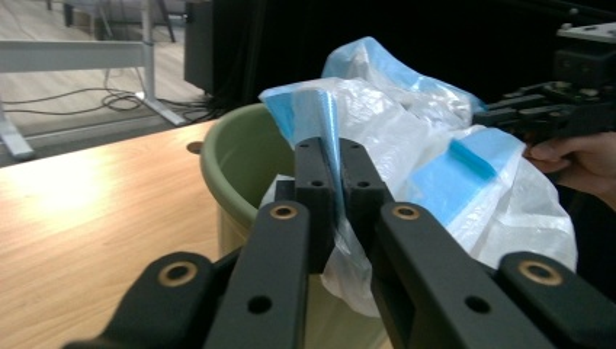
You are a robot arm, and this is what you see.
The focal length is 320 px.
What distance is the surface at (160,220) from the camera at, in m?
I'd estimate 0.412 m.
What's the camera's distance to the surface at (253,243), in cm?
6.4 cm or so.
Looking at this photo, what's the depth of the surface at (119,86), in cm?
About 218.0 cm from the camera.
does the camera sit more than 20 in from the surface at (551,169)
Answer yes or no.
No
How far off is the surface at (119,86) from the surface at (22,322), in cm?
Looks like 230.1 cm.
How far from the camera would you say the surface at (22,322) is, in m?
Looks like 0.276 m.
